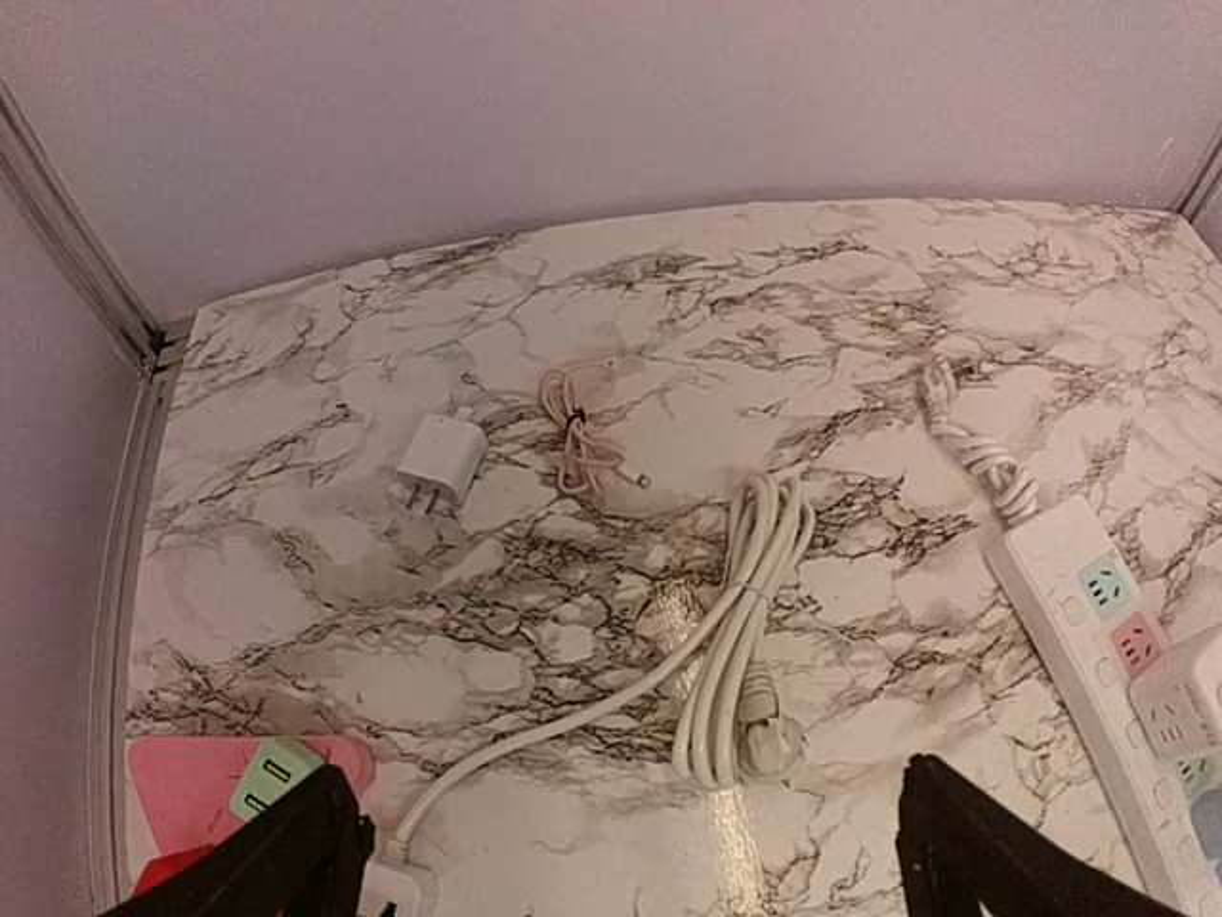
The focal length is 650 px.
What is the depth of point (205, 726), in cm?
30.2
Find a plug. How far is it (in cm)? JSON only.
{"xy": [447, 447], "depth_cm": 36.4}
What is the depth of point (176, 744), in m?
0.25
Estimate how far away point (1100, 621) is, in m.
0.29
